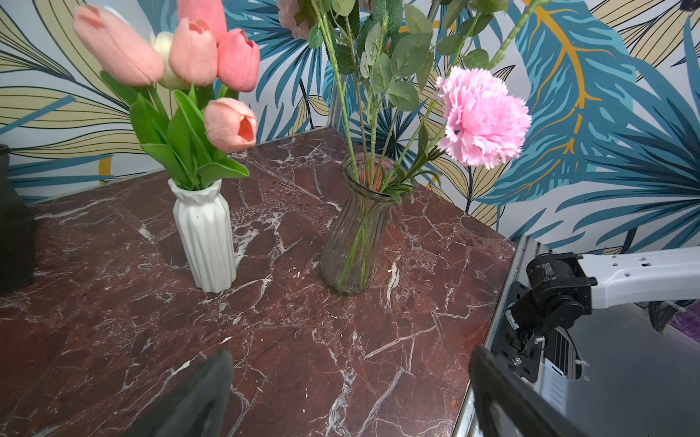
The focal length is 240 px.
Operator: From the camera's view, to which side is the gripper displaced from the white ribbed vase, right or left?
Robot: right
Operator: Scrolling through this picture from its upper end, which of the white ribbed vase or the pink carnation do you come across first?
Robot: the pink carnation
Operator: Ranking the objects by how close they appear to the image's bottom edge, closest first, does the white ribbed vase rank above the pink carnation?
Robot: yes
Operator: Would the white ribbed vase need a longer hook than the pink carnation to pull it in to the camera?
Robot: yes
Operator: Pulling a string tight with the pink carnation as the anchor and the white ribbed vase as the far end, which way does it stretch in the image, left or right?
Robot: left
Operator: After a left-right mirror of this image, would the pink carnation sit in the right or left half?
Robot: left
